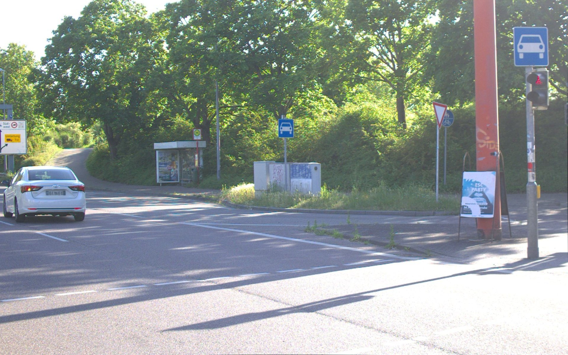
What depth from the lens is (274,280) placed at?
12818 mm

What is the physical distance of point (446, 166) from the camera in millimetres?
35963

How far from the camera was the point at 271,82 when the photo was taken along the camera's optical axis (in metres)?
47.1

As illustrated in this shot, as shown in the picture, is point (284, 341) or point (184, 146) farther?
point (184, 146)

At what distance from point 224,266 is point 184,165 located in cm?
4513

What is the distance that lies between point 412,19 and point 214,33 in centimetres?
1209

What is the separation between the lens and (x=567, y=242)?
17.4 m

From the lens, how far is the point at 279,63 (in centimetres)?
5124

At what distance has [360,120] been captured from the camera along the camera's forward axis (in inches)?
1685

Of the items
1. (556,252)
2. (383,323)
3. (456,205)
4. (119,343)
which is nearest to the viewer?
(119,343)

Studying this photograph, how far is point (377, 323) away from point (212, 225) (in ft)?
45.9

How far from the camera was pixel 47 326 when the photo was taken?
9393 mm

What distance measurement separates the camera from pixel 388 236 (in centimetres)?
1907

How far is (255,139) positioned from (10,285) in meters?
40.5

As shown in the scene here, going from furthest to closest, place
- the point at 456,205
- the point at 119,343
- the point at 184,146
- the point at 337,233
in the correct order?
the point at 184,146, the point at 456,205, the point at 337,233, the point at 119,343

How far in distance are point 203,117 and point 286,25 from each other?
8.27 metres

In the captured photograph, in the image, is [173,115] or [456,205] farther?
[173,115]

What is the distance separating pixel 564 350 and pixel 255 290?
465 centimetres

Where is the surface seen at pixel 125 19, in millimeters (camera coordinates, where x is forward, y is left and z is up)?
(63016, 9756, 9509)

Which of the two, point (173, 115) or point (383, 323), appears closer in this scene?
point (383, 323)

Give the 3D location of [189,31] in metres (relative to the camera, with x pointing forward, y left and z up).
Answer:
(56.46, 5.14, 7.90)

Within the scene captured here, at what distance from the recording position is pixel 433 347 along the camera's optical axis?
27.1 feet

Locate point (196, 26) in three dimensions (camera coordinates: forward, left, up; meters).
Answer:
(54.53, 4.62, 7.90)
